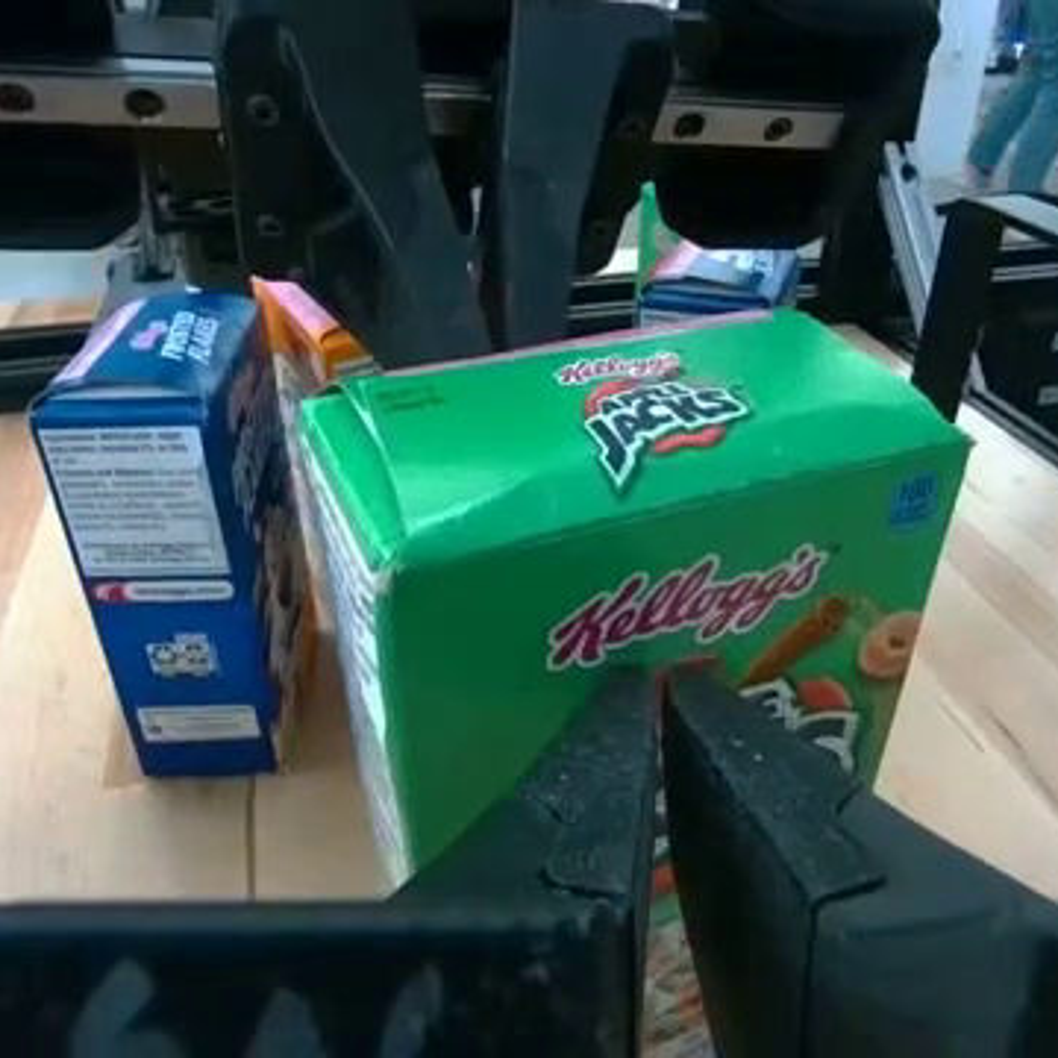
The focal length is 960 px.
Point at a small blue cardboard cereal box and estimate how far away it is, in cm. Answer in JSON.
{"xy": [154, 412], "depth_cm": 21.6}
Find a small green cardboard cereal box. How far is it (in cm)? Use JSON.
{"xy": [656, 498], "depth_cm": 9.6}
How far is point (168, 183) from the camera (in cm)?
19.0
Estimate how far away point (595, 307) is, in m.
0.562
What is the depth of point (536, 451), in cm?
9.9
